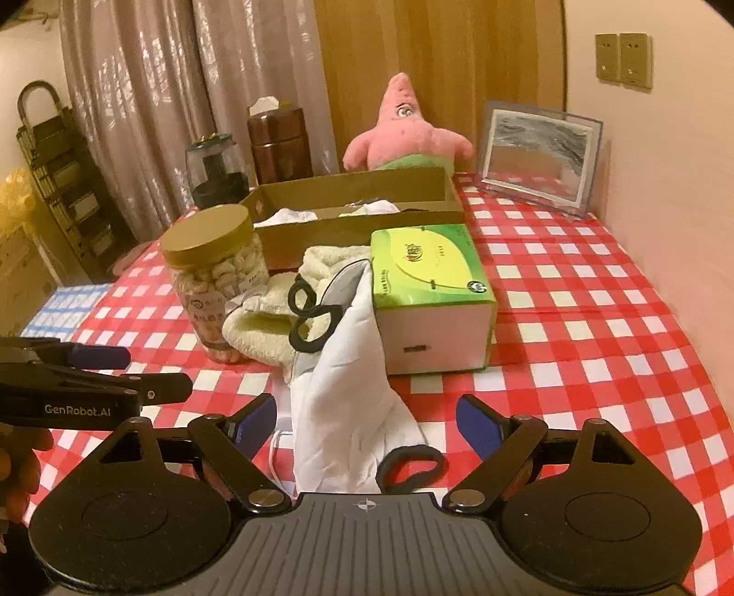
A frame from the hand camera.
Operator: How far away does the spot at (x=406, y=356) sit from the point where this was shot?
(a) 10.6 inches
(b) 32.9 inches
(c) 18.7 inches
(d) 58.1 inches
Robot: a
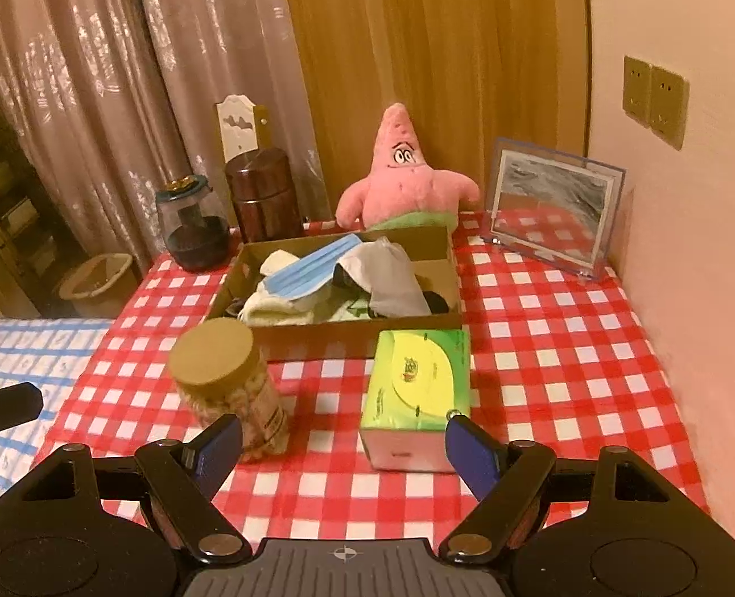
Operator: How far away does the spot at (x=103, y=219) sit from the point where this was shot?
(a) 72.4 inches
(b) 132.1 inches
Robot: a
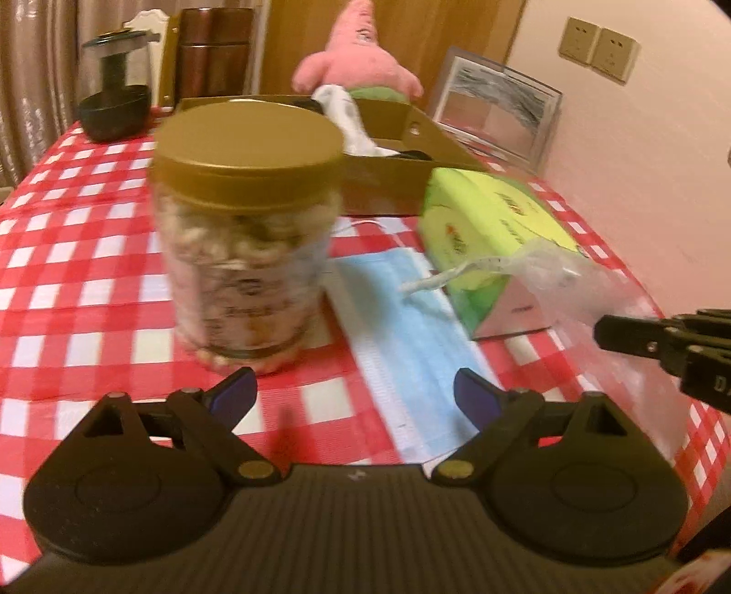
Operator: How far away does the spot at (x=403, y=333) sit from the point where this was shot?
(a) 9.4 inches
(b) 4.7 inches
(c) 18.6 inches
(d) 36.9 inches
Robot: a
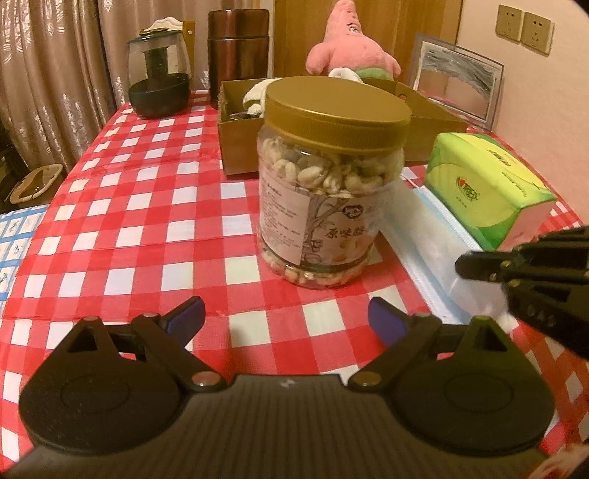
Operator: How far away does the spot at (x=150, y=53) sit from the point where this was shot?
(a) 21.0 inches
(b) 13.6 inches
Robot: b
